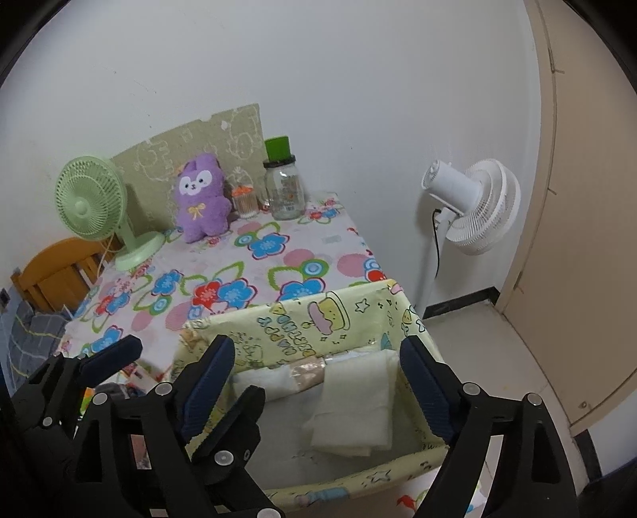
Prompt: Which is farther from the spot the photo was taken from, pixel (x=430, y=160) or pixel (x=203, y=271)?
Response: That would be pixel (x=430, y=160).

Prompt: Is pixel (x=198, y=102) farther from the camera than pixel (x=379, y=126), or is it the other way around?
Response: That would be pixel (x=379, y=126).

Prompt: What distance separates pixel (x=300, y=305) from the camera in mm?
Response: About 202 mm.

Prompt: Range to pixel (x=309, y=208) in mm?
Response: I'd estimate 585 mm.

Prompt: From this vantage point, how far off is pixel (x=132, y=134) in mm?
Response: About 451 mm from the camera.

